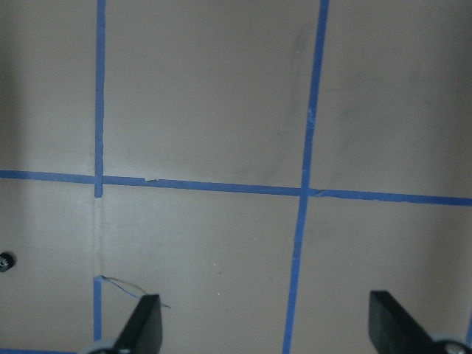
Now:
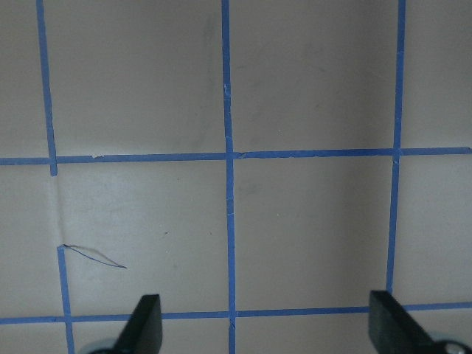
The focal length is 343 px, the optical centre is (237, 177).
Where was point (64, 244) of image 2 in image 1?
[102, 276]
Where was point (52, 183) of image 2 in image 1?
[95, 205]
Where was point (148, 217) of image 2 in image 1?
[202, 253]
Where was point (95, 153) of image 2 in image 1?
[148, 176]
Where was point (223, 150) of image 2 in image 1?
[298, 185]
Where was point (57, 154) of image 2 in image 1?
[105, 173]
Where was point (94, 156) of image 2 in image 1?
[146, 179]
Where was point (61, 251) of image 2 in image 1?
[98, 283]
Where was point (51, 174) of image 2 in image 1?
[96, 195]
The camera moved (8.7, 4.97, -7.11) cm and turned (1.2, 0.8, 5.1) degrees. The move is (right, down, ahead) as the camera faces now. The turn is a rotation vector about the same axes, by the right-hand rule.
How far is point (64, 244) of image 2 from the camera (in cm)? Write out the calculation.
Same point in image 1: (102, 276)
Lens distortion: small
Corrected for the turn = (102, 276) rotated by (-1.2, -0.8, -5.1) degrees = (105, 296)
Disparity in y = 296 - 244 = 52 px
Pixels from centre = 296 - 177 = 119 px
Depth = (focal length · move down - pixels from centre · move ahead) / disparity = (343 · 4.97 - 119 · (-7.11)) / 52 = (1704.71 - (-846.09)) / 52 = 2550.8 / 52 = 49.1 cm
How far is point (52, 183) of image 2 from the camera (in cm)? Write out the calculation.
Same point in image 1: (95, 205)
Lens distortion: small
Corrected for the turn = (95, 205) rotated by (-1.2, -0.8, -5.1) degrees = (92, 225)
Disparity in y = 225 - 183 = 42 px
Pixels from centre = 225 - 177 = 48 px
Depth = (focal length · move down - pixels from centre · move ahead) / disparity = (343 · 4.97 - 48 · (-7.11)) / 42 = (1704.71 - (-341.28)) / 42 = 2045.99 / 42 = 48.7 cm
